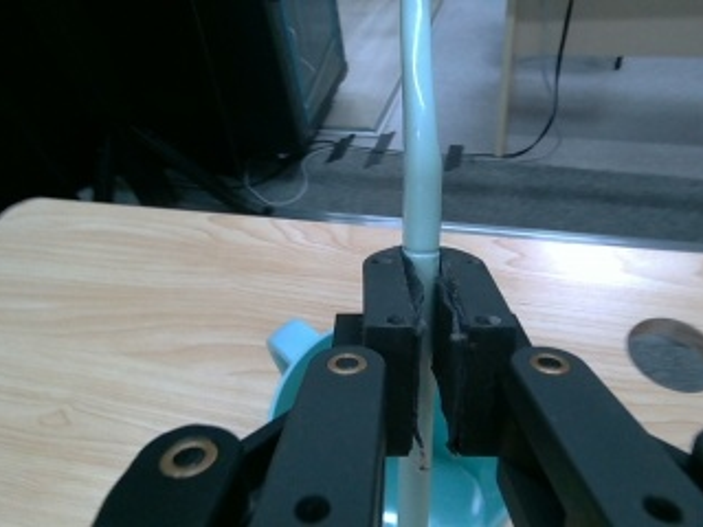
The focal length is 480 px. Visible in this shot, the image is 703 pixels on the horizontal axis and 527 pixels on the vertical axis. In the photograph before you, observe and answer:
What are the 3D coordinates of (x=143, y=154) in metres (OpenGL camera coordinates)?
(-0.583, 0.307, -1.384)

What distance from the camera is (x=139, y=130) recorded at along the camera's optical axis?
4.364 ft

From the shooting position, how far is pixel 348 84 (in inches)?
78.43

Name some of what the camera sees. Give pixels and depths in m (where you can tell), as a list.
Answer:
- teal mug [295,352]: 0.186 m
- thin pale rod [420,141]

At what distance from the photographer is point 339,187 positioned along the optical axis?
1.508 metres

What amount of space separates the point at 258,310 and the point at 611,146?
58.85 inches

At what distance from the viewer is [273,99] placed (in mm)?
1423

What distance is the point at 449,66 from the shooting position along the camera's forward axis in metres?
1.989

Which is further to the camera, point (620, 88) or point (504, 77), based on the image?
point (620, 88)

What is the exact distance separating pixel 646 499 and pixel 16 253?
1.589 ft

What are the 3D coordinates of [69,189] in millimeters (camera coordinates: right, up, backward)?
(-754, 198, -1324)

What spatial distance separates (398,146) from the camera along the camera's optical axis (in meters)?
1.622

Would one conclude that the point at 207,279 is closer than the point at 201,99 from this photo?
Yes

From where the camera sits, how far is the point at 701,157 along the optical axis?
136.0 centimetres

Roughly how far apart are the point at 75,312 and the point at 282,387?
25.5cm

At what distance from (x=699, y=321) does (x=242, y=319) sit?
0.935 feet

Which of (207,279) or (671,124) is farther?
(671,124)

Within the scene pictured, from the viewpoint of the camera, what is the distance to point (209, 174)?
1.454m
